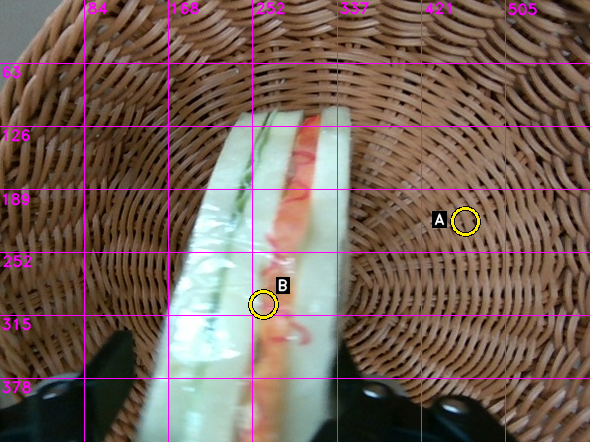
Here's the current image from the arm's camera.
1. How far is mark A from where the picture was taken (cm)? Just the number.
17.9
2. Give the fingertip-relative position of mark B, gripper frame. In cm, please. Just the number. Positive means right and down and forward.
1.3, -3.4, -4.1
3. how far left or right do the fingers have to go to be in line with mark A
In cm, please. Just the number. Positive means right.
10.4
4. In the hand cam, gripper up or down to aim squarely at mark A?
up
